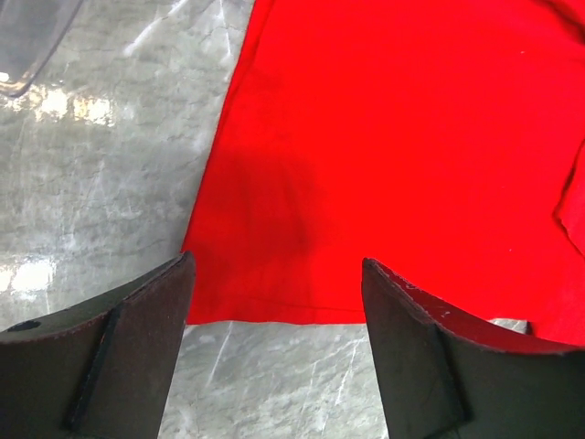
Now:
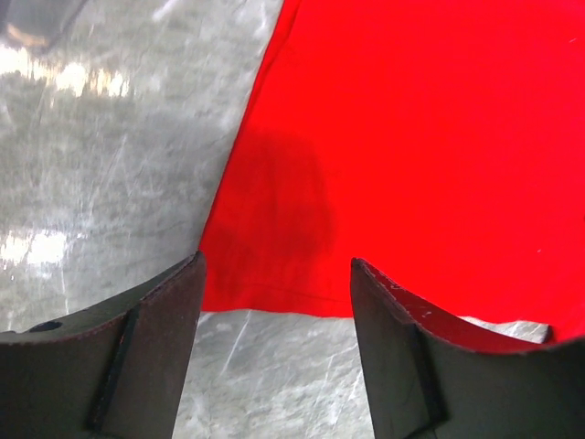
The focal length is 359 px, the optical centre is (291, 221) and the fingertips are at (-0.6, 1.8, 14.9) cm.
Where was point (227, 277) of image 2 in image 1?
[207, 290]
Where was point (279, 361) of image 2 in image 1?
[263, 370]
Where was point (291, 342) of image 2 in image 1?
[273, 350]
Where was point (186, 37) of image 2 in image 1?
[157, 69]
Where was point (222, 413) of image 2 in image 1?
[210, 424]
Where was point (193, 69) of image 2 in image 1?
[164, 98]
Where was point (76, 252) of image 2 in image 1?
[59, 274]
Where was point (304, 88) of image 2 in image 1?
[271, 108]
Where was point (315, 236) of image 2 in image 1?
[294, 247]
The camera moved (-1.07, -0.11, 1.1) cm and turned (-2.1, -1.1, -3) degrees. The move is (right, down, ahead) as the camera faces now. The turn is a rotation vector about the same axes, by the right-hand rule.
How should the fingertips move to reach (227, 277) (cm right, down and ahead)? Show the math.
In image 1: (207, 290)
Lens distortion: small, but there's too little parallax to triangulate reliably
Estimated depth: about 19.5 cm
Right of the camera = (x - centre x) * depth / focal length = (227 - 291) * 19.5 / 359 = -3.5 cm
Down from the camera = (y - centre y) * depth / focal length = (277 - 221) * 19.5 / 359 = 3.0 cm
Offset = (right, down, depth) - fingertips = (-3.5, 3.0, 19.5) - (-0.6, 1.8, 14.9) = (-2.9, 1.2, 4.6) cm
Between the fingers? no
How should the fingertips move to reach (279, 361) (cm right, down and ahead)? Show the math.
In image 1: (263, 370)
Lens distortion: small
Without the rotation = (263, 370) rotated by (2.1, 1.1, 3) degrees = (263, 353)
Shift in x = 263 - 279 = -16 px
Pixels from centre = 263 - 291 = -28 px
Depth = (focal length * move right - pixels from centre * move ahead) / shift = (359 * (-1.07) - (-28) * 1.1) / (-16) = (-384.13 - (-30.8)) / (-16) = -353.33 / (-16) = 22.1 cm
Right of the camera = (x - centre x) * depth / focal length = (279 - 291) * 22.1 / 359 = -0.7 cm
Down from the camera = (y - centre y) * depth / focal length = (361 - 221) * 22.1 / 359 = 8.6 cm
Offset = (right, down, depth) - fingertips = (-0.7, 8.6, 22.1) - (-0.6, 1.8, 14.9) = (-0.1, 6.8, 7.2) cm
Between the fingers? no
